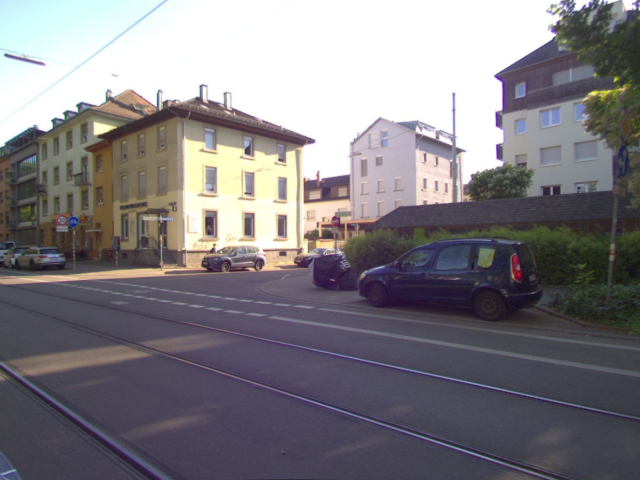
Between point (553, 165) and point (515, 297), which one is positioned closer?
point (515, 297)

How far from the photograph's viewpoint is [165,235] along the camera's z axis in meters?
26.6

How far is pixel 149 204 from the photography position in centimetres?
2735

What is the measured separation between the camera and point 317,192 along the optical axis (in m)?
56.8

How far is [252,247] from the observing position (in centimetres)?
2561

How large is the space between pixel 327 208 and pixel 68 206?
31329mm

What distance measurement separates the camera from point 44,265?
24141 millimetres

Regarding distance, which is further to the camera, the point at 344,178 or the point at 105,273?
the point at 344,178

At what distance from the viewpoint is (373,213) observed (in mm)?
50692

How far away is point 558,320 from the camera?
26.6ft

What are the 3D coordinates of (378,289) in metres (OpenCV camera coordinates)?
(1.41, 1.17, 9.82)

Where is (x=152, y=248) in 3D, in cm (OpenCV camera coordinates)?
(-1176, 58, 2718)

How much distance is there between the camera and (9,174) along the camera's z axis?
50.6 m

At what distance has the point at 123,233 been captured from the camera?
3002 centimetres

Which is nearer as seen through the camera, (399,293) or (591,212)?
(399,293)

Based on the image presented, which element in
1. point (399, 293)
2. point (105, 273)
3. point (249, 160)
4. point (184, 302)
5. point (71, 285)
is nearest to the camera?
point (399, 293)

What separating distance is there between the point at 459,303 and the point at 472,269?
2.53 feet

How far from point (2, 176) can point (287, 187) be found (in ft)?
151

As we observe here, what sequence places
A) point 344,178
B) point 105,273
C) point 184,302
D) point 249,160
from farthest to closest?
point 344,178, point 249,160, point 105,273, point 184,302

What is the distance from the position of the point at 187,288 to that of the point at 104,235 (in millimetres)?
23419

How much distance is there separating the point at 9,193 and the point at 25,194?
19.4ft

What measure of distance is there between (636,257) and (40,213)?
170 feet

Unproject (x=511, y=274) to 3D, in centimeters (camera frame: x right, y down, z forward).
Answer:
(368, 65, 798)
